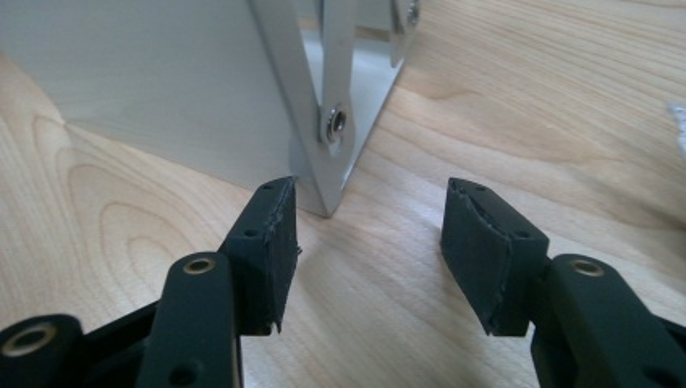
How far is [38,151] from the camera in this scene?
154 mm

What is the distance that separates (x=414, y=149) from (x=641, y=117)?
0.08 meters

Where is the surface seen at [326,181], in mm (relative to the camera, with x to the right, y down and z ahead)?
(-4, -3, 94)

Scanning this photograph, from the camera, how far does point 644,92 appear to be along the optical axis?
13.0 centimetres

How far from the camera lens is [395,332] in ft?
0.33

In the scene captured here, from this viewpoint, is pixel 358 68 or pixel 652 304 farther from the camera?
pixel 358 68

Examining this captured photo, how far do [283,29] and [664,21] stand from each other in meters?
0.17

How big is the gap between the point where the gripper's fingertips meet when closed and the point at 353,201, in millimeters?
11

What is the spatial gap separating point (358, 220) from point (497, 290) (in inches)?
2.18

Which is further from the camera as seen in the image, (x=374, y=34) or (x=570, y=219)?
(x=374, y=34)

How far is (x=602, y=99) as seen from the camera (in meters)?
0.13

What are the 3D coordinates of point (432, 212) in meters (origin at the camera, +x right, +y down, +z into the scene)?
(0.030, 0.006, 0.116)

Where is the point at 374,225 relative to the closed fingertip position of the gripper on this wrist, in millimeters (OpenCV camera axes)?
(2, 4, 4)

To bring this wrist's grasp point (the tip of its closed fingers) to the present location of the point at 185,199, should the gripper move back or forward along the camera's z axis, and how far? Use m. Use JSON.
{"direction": "forward", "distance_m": 0.019}

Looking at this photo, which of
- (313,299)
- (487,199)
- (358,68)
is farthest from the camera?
(358,68)

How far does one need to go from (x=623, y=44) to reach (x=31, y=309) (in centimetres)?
24.2

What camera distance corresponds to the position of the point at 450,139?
5.10 inches

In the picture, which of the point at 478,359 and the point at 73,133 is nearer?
the point at 478,359

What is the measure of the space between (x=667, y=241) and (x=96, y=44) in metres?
0.17

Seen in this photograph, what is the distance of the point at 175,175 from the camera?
13.7 centimetres

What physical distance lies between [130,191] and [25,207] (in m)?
0.04

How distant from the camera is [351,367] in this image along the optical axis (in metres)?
0.10

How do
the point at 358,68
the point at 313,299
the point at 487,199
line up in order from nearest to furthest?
the point at 487,199 < the point at 313,299 < the point at 358,68

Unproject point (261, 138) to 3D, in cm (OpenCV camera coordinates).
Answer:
(-2.0, -1.4, 8.7)

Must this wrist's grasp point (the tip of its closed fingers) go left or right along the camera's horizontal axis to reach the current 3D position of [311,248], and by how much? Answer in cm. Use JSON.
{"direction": "left", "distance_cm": 1.9}

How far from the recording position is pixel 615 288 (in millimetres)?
59

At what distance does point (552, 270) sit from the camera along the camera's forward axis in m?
0.07
